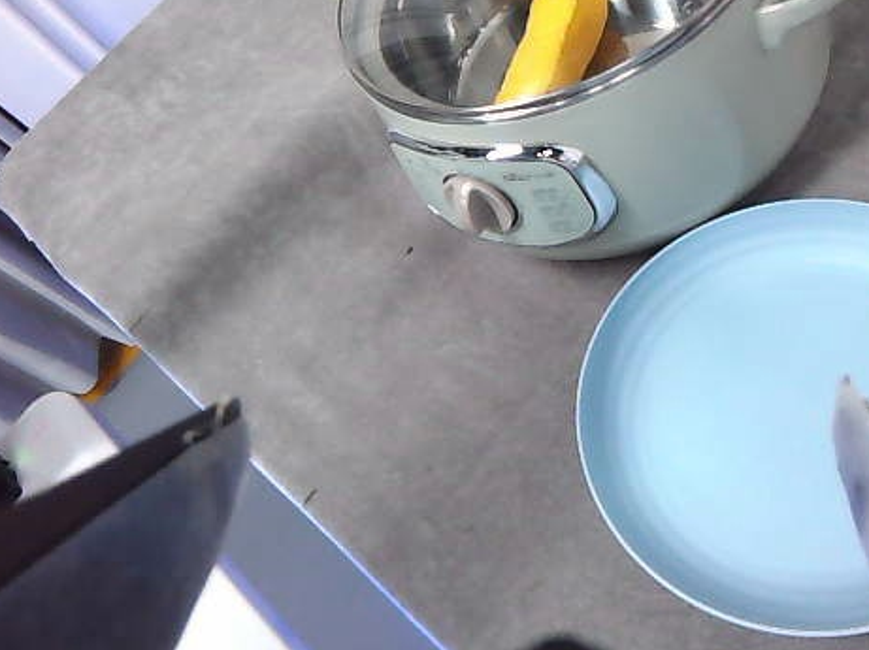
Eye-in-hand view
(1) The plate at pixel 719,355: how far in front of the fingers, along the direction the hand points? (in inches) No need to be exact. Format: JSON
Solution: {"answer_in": 10}
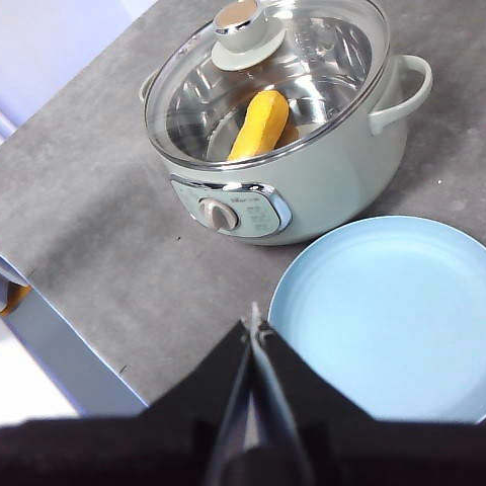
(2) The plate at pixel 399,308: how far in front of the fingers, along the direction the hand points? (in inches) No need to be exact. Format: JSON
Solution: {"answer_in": 9}
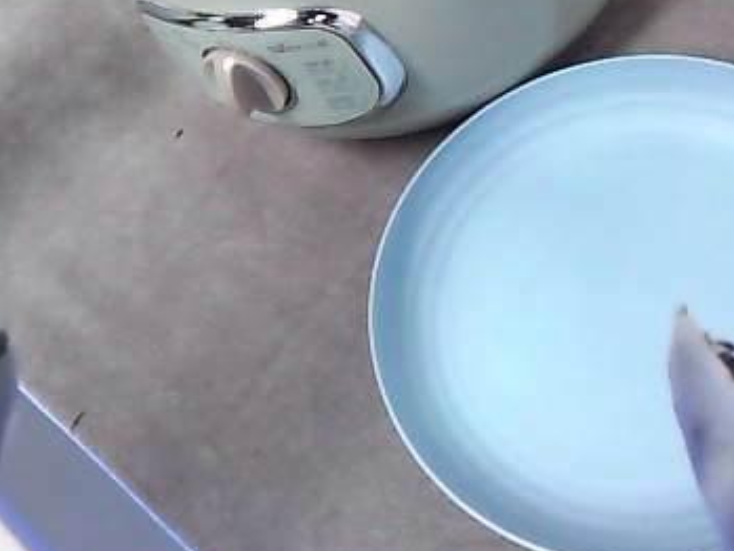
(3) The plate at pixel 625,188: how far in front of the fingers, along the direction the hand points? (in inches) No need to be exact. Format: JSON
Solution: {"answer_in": 10}
